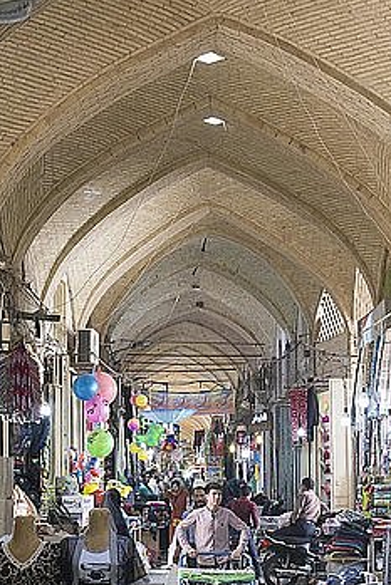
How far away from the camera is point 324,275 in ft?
72.6

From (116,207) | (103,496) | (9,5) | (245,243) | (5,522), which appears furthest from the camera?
(245,243)

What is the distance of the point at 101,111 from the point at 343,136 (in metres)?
2.73

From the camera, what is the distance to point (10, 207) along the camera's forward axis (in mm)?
17003

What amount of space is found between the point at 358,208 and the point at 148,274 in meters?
11.4

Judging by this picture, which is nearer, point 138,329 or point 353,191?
point 353,191

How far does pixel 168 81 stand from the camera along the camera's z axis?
16.2m

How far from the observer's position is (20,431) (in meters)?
17.8

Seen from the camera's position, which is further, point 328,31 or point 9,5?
point 328,31

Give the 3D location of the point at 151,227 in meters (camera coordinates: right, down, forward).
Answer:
(-0.63, -0.95, 23.35)

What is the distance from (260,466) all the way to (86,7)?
26431 mm

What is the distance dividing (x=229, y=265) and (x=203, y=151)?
10.8 metres

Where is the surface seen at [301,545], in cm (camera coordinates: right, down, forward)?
(123, 295, 1874)

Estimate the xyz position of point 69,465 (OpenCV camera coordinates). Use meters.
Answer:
(-1.91, 2.62, 24.48)

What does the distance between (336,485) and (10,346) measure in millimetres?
7959

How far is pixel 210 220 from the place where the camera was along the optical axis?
23651 millimetres

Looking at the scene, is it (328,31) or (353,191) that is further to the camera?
(353,191)

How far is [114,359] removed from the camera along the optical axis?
111 ft

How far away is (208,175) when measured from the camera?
68.6ft

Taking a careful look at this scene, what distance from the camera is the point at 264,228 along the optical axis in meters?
22.6

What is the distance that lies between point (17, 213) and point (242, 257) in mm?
11230

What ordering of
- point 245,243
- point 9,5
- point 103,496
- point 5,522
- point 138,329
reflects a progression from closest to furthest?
point 9,5 < point 5,522 < point 103,496 < point 245,243 < point 138,329

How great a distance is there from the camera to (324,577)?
15639 millimetres
